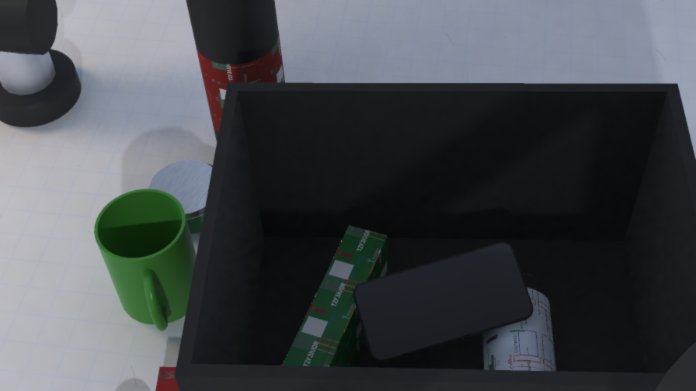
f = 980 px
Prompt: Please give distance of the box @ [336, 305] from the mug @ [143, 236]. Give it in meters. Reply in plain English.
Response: About 0.236 m apart.

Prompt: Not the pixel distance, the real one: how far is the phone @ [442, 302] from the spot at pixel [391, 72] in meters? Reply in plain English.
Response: Around 0.405 m.

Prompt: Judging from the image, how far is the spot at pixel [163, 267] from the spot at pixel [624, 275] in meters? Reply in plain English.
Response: Around 0.461 m.

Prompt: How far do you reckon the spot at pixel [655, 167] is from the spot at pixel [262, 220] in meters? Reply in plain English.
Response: Just about 0.397 m.

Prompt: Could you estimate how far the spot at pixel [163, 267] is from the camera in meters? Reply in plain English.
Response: Depth: 0.918 m.

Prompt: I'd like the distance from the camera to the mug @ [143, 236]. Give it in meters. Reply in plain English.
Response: About 1.003 m.

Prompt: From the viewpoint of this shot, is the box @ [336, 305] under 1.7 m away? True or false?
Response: True.

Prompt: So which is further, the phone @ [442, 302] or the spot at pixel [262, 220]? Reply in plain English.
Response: Looks like the spot at pixel [262, 220].

